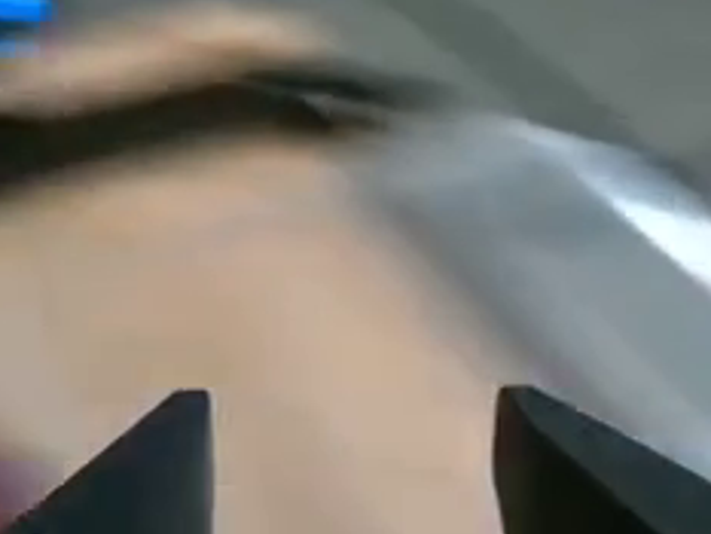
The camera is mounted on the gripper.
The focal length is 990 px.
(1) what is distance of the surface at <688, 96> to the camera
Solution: 239.6 centimetres
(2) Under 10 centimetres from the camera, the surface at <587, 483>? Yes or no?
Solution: yes
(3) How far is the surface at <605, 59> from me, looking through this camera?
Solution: 251.7 centimetres
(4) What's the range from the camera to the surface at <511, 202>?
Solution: 63.3 centimetres
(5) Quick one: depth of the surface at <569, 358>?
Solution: 53.3 centimetres
